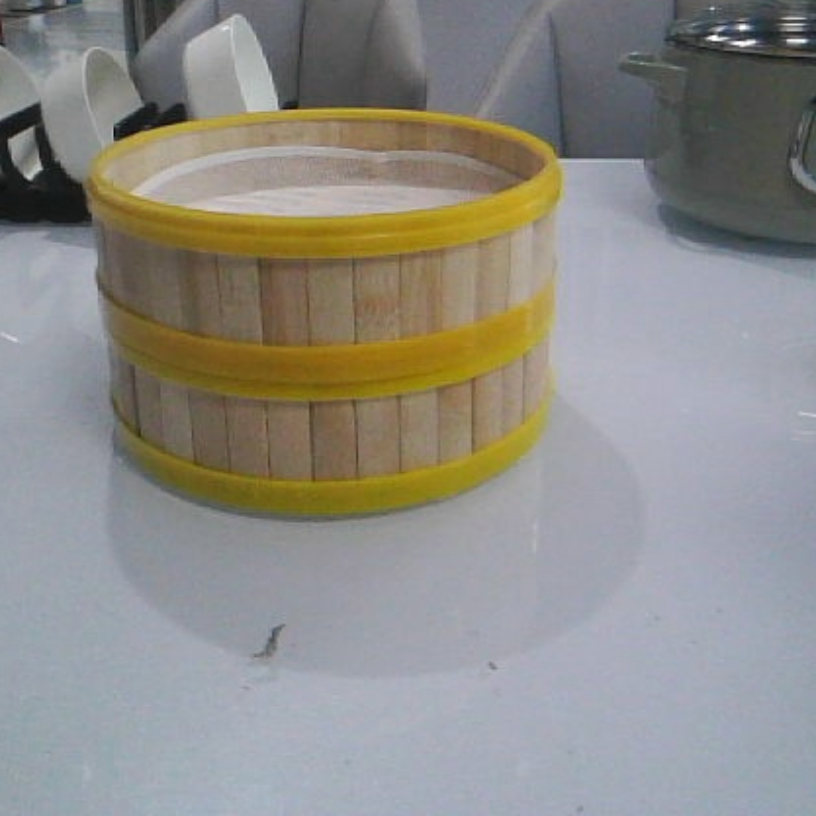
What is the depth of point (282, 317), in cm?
36.9
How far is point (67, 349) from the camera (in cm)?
56.0
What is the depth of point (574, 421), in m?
0.479
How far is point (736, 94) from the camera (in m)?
0.667
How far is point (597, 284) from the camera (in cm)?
65.0
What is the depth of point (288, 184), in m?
0.546
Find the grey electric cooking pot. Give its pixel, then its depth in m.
(754, 149), 0.665 m
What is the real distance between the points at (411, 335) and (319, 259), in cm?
4.9
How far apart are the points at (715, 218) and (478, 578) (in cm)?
42.6
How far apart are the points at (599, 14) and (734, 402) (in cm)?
72.8
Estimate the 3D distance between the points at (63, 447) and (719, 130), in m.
0.489
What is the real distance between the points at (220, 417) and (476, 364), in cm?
10.7
